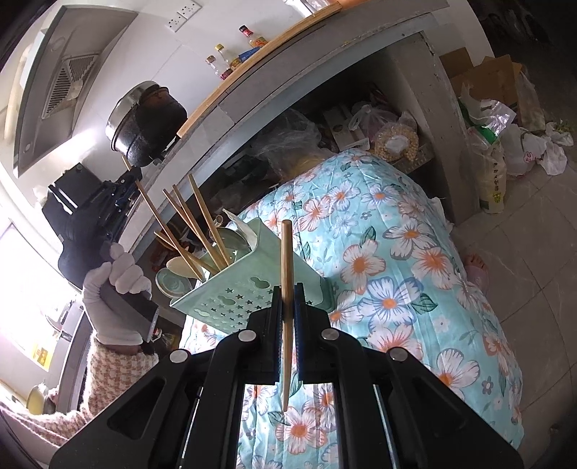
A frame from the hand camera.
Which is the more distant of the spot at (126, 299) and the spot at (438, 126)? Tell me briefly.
The spot at (438, 126).
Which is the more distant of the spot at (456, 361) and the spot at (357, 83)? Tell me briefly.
The spot at (357, 83).
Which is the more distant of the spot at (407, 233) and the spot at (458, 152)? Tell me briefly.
The spot at (458, 152).
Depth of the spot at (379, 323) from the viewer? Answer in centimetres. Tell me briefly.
About 22.1 cm.
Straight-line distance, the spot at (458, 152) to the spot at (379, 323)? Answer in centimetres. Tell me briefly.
Straight line: 59.5 cm.
